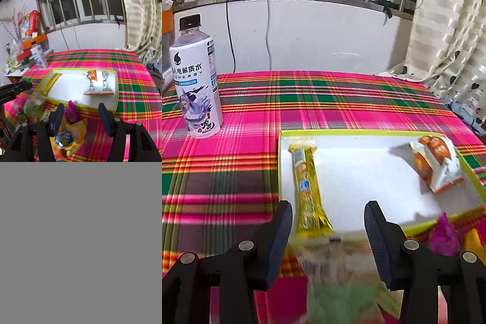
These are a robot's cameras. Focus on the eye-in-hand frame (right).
Operator: distance camera the orange-and-white packet @ column 438, row 164
Robot: approx. 23.7 centimetres
Operator: At what distance from the camera does the long yellow snack bar @ column 308, row 191 appear?
Robot: approx. 21.0 centimetres
Operator: Which object, the white drink bottle @ column 197, row 89 or the surface at column 179, row 145, has more distance to the camera?
Robot: the surface at column 179, row 145
